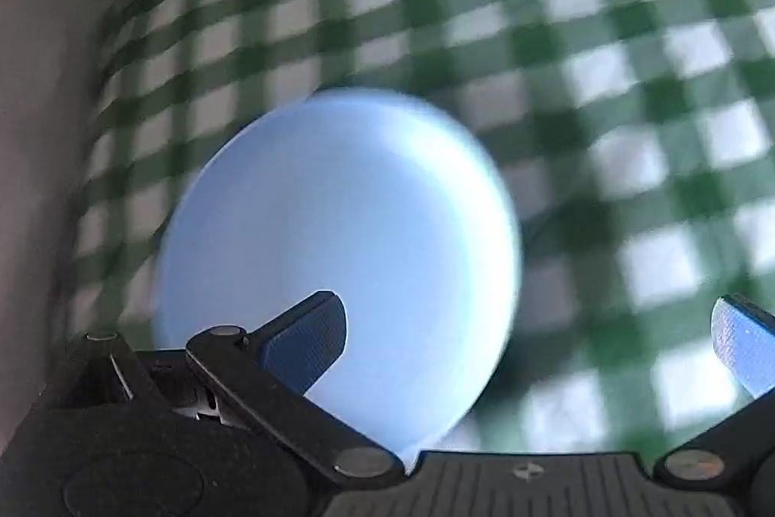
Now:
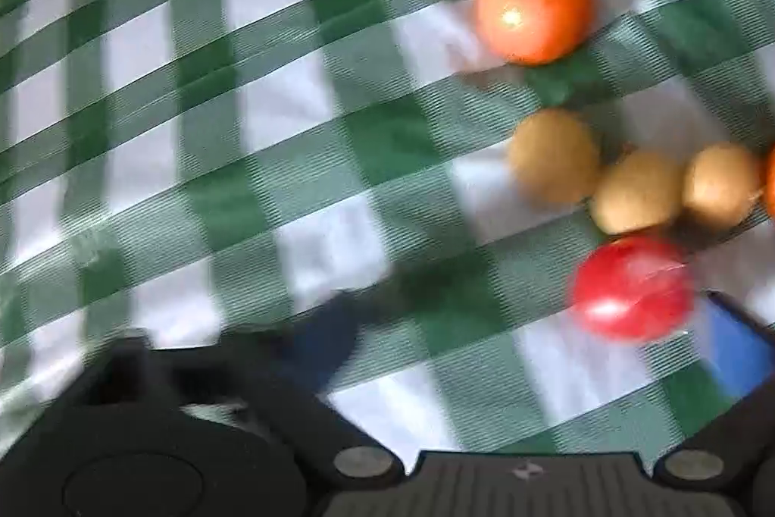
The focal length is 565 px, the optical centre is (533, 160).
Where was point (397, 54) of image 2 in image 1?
out of view
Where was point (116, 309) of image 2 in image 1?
out of view
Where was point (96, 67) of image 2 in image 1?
out of view
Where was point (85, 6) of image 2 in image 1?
out of view
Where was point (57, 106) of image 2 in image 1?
out of view
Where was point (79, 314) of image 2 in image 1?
out of view
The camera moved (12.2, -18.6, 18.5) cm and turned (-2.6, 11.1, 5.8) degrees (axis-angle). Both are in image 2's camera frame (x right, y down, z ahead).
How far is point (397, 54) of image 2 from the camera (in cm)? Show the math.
Same point in image 1: out of view, so can't triangulate
Depth by eye ≈ 18.6 cm
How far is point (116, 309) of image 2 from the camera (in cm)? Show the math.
Same point in image 1: out of view, so can't triangulate
Depth by eye ≈ 15.1 cm
